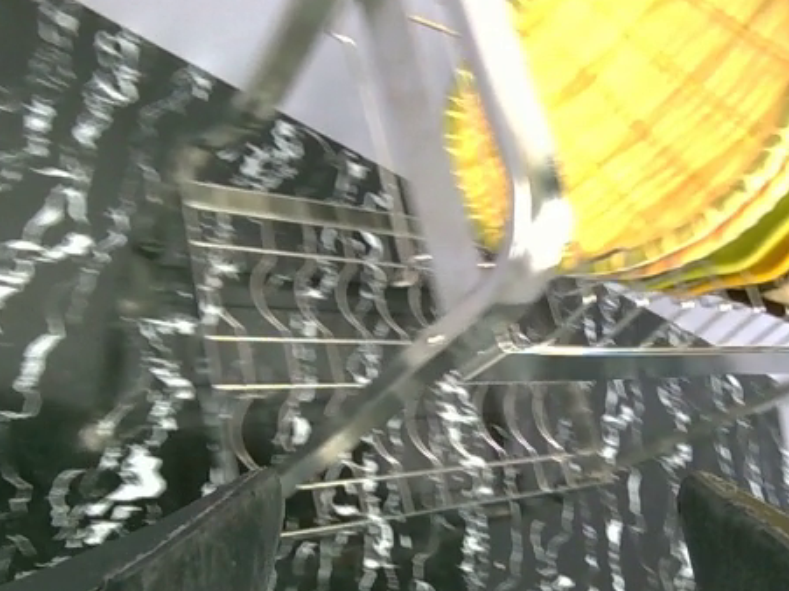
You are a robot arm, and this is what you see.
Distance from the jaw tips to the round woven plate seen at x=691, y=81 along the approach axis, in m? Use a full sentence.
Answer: The fingertips would draw even with the round woven plate seen at x=691, y=81 after a forward move of 0.212 metres.
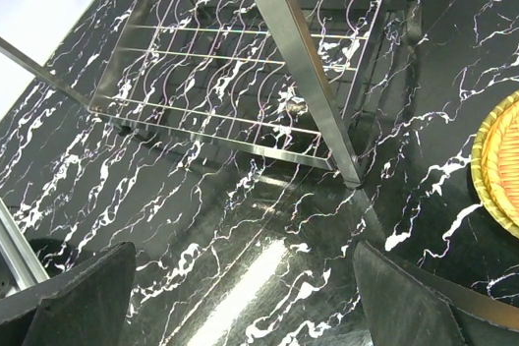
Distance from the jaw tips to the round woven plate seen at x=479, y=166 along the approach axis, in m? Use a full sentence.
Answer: The fingertips would draw even with the round woven plate seen at x=479, y=166 after a forward move of 0.179 metres.
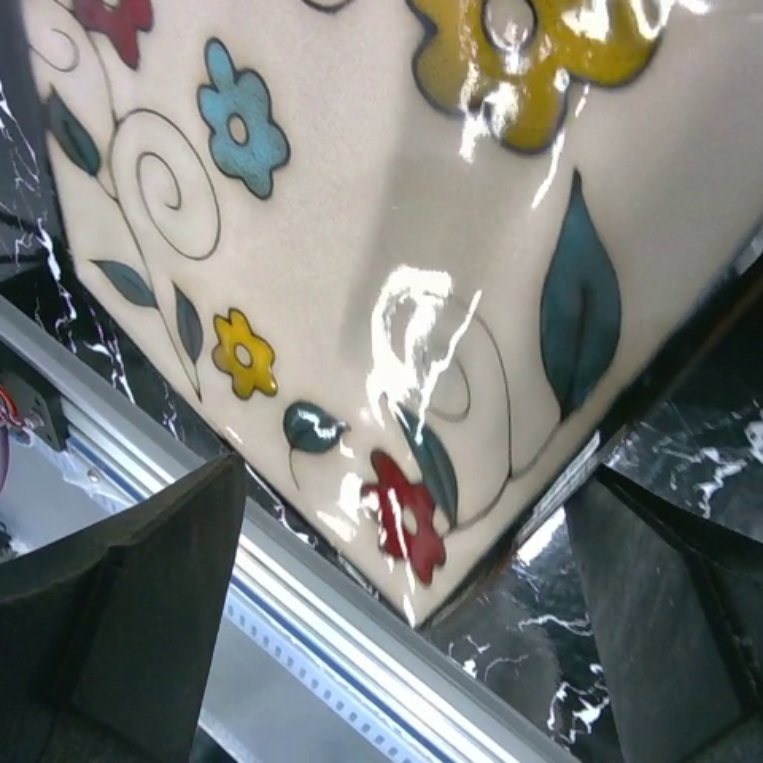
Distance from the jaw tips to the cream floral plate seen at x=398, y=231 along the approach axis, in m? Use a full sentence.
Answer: The fingertips would draw even with the cream floral plate seen at x=398, y=231 after a forward move of 0.049 metres.
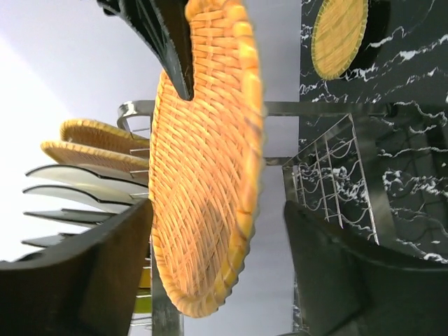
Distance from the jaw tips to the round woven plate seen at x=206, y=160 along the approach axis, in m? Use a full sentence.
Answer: The fingertips would draw even with the round woven plate seen at x=206, y=160 after a forward move of 0.025 metres.
